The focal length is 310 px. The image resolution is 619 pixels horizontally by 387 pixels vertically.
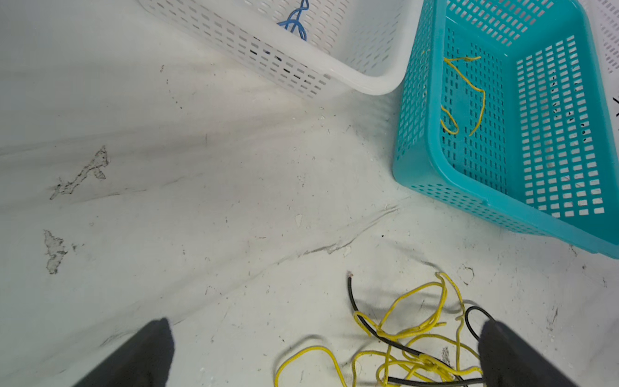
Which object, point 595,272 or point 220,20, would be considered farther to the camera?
point 595,272

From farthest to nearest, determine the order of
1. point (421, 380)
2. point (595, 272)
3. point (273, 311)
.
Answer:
point (595, 272) → point (421, 380) → point (273, 311)

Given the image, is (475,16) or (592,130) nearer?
(592,130)

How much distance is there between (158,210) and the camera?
10.11 inches

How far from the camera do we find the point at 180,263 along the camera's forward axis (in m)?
0.254

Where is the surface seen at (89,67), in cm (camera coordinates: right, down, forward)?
(-18.0, -9.8, 26.1)

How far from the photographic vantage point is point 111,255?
0.240 meters

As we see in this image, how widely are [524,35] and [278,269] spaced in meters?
0.490

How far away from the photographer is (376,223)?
323 millimetres

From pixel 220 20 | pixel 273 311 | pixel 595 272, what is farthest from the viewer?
pixel 595 272

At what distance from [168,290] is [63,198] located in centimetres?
9.6

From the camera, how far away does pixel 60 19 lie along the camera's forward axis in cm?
26.2

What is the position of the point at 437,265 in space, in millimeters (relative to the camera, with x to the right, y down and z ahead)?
(138, 71, 338)

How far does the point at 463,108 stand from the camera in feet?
1.347

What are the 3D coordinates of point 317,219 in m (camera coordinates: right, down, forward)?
(0.008, 0.022, 0.302)

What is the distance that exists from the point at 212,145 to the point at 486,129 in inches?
14.27

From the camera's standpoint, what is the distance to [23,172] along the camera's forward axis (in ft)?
0.764

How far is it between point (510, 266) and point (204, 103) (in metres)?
0.388

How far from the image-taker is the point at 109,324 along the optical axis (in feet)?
0.760

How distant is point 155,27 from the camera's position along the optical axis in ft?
0.945

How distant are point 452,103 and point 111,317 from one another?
41.8 centimetres

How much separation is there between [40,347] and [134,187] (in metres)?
0.107

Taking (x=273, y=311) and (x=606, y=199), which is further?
(x=606, y=199)
